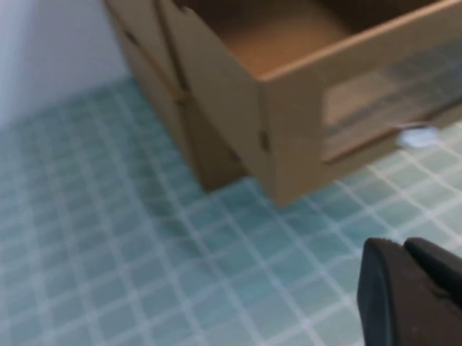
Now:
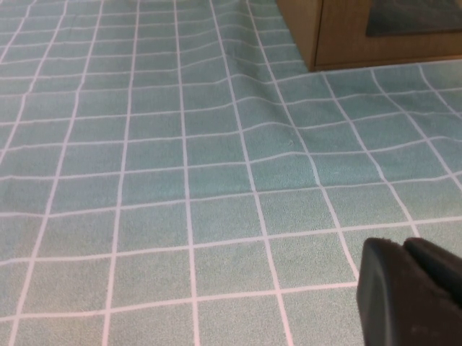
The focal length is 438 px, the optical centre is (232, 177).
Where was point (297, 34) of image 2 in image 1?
[187, 162]
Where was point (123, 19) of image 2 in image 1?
[39, 183]
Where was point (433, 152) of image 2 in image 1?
[307, 250]
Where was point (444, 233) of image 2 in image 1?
[326, 322]
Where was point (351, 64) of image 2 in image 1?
[235, 179]
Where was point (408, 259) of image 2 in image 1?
on the gripper
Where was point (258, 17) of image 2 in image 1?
[152, 146]
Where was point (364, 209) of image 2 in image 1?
[272, 319]
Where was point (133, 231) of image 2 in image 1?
out of view
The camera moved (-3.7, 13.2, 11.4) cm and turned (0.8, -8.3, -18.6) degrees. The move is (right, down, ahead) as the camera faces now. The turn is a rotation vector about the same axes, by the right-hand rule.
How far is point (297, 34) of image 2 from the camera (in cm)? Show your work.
Same point in image 1: (187, 162)
Lens distortion: small
Without the rotation = (187, 162) rotated by (-0.8, 8.3, 18.6) degrees = (256, 165)
Parallax in y = 165 - 34 = 131 px
Pixels from centre = 165 - 177 = -12 px
Depth = (focal length * move down - pixels from centre * move ahead) / parallax = (438 * 13.2 - (-12) * 11.4) / 131 = (5781.6 - (-136.8)) / 131 = 5918.4 / 131 = 45.2 cm
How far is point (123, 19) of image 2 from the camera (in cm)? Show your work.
Same point in image 1: (39, 183)
Lens distortion: small
Without the rotation = (39, 183) rotated by (-0.8, 8.3, 18.6) degrees = (116, 140)
Parallax in y = 140 - 19 = 121 px
Pixels from centre = 140 - 177 = -37 px
Depth = (focal length * move down - pixels from centre * move ahead) / parallax = (438 * 13.2 - (-37) * 11.4) / 121 = (5781.6 - (-421.8)) / 121 = 6203.4 / 121 = 51.3 cm
